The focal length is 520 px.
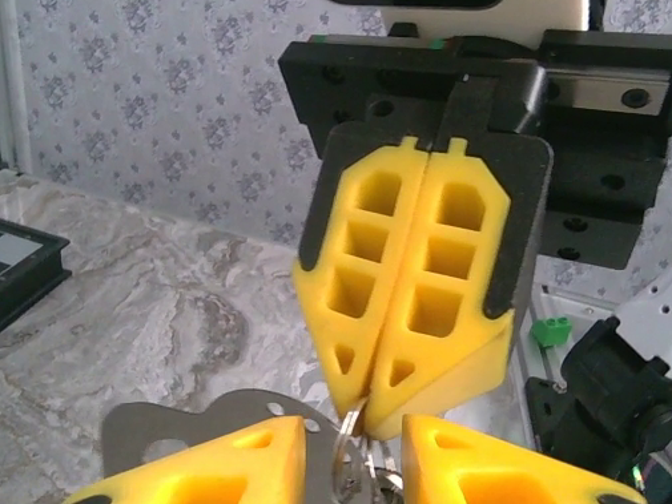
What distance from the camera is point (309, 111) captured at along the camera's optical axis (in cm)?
15.3

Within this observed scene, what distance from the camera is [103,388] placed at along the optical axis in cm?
44.4

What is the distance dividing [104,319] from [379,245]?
46.0 centimetres

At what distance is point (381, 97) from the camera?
0.13 meters

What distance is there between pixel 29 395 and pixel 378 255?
1.351 ft

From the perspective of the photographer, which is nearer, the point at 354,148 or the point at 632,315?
the point at 354,148

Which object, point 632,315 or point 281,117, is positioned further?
point 281,117

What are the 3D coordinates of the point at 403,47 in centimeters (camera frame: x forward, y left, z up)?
(13.4, -1.7, 5.3)

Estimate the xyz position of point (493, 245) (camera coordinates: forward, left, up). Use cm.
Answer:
(10.8, -3.3, 0.1)

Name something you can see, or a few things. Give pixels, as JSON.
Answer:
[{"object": "keyring", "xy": [347, 435]}, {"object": "blade", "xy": [165, 428]}]

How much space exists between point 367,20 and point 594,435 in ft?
1.64

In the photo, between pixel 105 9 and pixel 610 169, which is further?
pixel 105 9

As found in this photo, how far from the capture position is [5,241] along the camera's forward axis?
0.52 m

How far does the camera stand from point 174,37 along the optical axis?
0.66 m

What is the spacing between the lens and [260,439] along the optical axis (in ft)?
0.27

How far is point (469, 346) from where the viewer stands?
0.347 ft

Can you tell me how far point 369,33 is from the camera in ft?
2.05

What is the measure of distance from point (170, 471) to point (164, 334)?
467 mm
